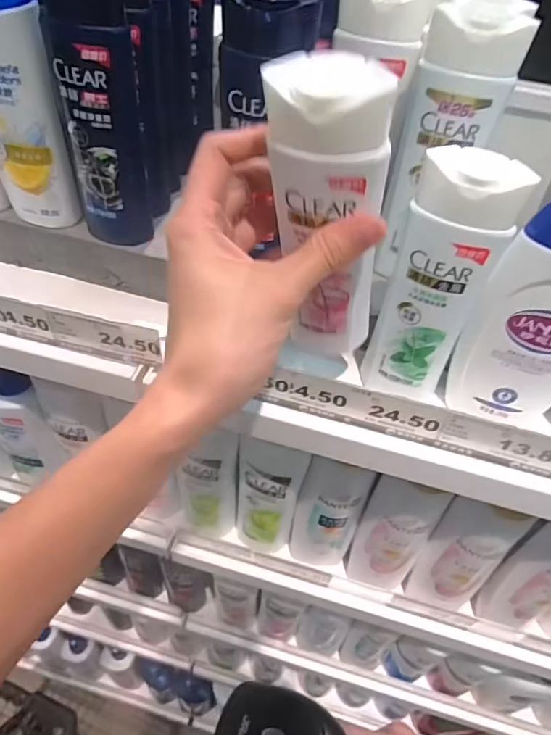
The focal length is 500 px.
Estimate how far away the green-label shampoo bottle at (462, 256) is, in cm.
31.5
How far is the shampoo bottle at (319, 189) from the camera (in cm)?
27.4
